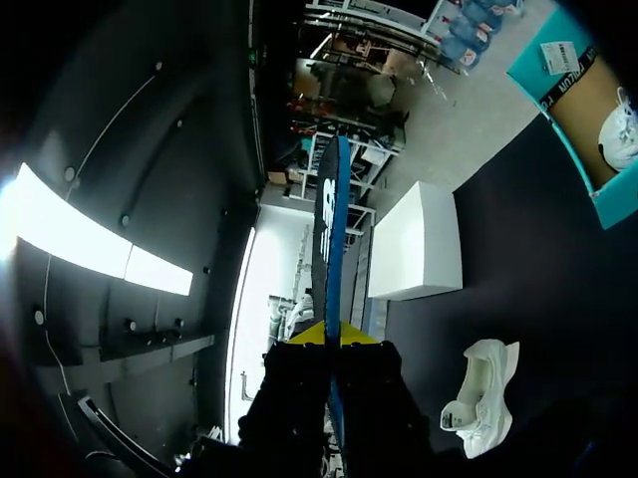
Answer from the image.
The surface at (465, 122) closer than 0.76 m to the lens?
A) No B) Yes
A) No
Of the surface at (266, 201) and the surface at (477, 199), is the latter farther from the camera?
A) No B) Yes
A) No
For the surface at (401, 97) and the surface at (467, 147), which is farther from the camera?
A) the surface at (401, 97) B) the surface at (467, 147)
A) the surface at (401, 97)
